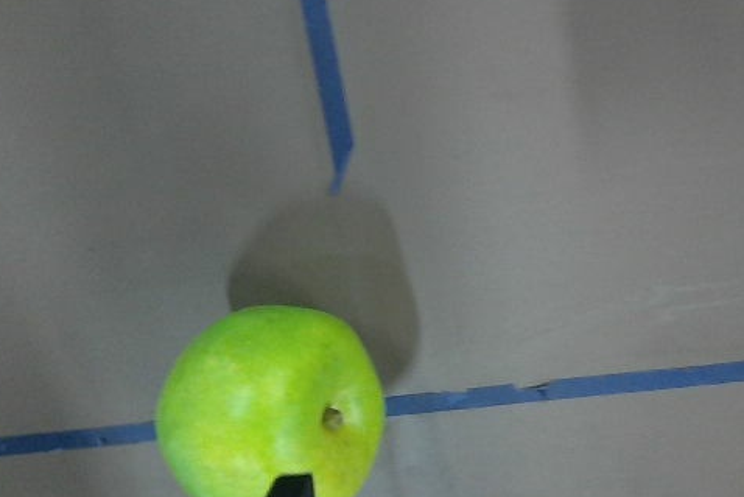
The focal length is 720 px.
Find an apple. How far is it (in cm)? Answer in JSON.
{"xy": [273, 396], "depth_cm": 25.3}
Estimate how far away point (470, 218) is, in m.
0.293
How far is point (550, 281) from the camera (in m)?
0.300
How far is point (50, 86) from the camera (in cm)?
28.3
